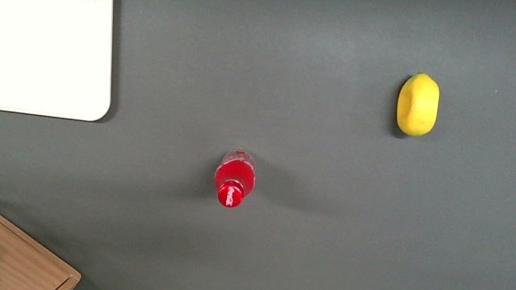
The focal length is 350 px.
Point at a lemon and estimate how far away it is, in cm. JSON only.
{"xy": [418, 105], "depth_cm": 46.8}
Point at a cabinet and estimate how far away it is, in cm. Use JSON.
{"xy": [4, 275], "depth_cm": 51.2}
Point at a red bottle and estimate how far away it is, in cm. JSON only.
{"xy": [234, 180], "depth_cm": 39.1}
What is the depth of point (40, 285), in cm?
54.0
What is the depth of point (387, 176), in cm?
54.3
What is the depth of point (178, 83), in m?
0.528
